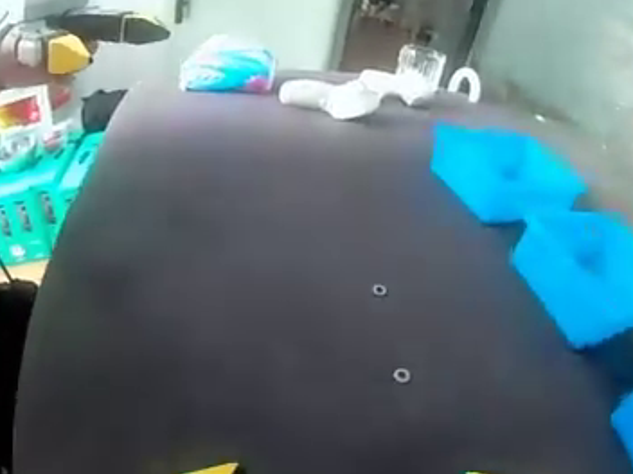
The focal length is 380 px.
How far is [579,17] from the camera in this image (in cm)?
47.1

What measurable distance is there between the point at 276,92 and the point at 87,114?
48.20 inches

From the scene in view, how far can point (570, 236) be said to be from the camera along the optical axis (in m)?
0.32

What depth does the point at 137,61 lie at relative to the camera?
1.51 m

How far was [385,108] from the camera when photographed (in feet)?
1.88

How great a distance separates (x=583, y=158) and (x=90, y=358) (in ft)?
2.33

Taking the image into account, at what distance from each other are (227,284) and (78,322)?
0.11 m

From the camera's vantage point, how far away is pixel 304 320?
0.789 feet

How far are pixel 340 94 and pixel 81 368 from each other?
17.50 inches

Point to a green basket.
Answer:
(18, 203)

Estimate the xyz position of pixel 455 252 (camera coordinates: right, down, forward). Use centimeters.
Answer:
(12.1, 1.2, 31.7)

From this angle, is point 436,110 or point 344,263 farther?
point 436,110

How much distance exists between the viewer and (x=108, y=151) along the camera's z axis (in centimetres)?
37.9

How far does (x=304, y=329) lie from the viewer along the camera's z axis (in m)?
0.23

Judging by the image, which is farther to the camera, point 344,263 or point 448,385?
point 344,263

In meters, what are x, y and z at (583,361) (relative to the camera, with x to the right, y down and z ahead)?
(0.213, 0.094, 0.238)

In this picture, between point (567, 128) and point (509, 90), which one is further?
point (509, 90)

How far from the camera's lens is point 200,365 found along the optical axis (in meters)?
0.20
